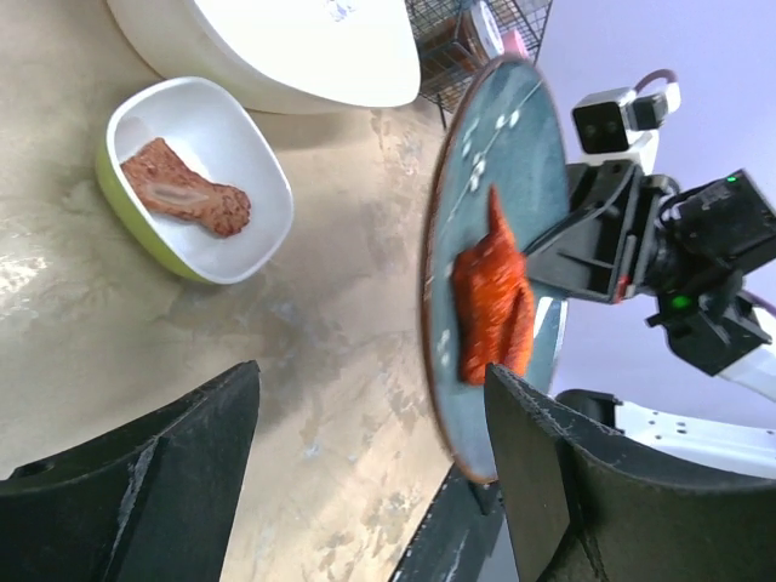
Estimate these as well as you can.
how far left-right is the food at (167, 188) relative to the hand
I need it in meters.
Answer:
left by 0.115
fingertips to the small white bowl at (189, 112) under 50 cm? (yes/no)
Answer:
yes
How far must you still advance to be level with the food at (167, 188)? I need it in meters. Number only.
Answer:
0.134
